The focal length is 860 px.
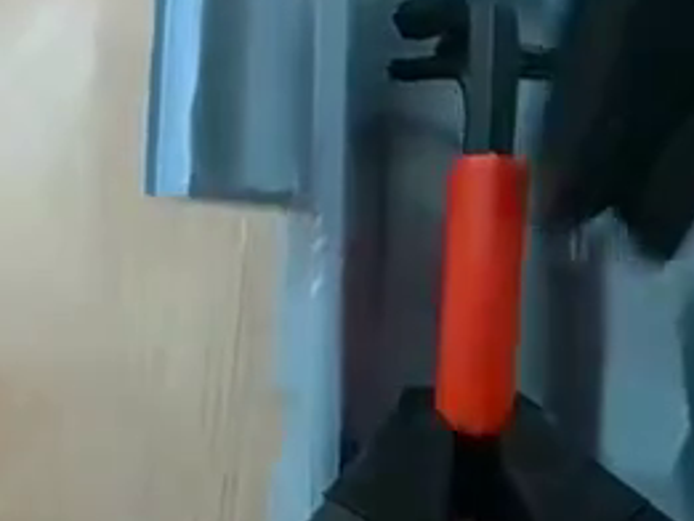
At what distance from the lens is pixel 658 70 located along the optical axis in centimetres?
7.3

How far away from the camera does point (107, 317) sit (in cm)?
11.5

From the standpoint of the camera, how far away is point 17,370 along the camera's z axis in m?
0.11

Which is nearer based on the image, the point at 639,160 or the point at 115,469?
the point at 639,160

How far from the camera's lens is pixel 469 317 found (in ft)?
0.30

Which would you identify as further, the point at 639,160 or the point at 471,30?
the point at 471,30

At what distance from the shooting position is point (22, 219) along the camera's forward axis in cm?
11.3

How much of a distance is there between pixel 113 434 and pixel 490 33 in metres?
0.07

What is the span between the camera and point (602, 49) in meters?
0.07

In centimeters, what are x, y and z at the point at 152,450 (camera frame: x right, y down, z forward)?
(-2.6, 2.5, 11.5)

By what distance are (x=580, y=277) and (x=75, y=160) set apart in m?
0.08

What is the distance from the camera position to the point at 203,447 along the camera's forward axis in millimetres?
118

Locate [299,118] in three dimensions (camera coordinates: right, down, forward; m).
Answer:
(-0.006, -0.017, 0.102)

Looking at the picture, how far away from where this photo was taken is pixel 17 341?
11.1cm

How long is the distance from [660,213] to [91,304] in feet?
0.24

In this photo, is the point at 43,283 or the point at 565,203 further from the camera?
the point at 43,283

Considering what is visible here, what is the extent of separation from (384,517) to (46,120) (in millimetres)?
73

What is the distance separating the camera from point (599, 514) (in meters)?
0.07

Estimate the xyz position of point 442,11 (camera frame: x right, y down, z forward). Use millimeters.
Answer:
(12, -32, 110)
